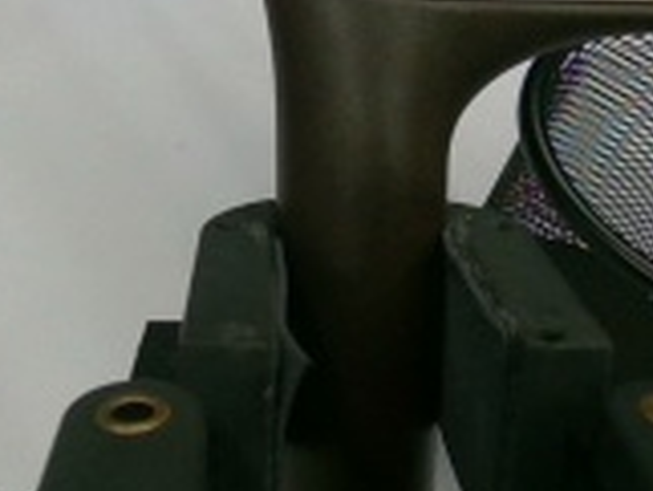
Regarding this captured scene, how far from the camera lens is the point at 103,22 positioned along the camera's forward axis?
0.32 metres

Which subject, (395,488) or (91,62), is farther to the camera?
(91,62)

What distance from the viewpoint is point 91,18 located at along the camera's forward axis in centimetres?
32.1

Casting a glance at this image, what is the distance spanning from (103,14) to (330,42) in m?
0.27

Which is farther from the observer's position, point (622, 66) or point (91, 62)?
point (91, 62)

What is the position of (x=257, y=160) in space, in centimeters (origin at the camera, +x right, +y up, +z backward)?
(-2.4, 2.9, -29.7)

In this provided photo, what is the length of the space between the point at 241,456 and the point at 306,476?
0.02m

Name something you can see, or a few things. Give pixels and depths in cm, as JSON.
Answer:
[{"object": "comb", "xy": [346, 164], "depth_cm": 7.8}]

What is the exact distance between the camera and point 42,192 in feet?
0.90

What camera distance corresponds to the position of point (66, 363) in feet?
0.80

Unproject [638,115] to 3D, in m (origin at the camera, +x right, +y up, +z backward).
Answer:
(0.080, 0.034, -0.230)

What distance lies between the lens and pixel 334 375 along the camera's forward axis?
8.7cm

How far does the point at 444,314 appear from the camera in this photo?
8.6cm

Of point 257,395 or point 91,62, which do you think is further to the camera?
point 91,62

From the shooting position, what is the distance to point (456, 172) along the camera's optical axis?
0.31m

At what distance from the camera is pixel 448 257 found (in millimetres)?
84

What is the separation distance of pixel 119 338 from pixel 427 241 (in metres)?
0.18

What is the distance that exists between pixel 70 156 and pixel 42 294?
0.05 meters
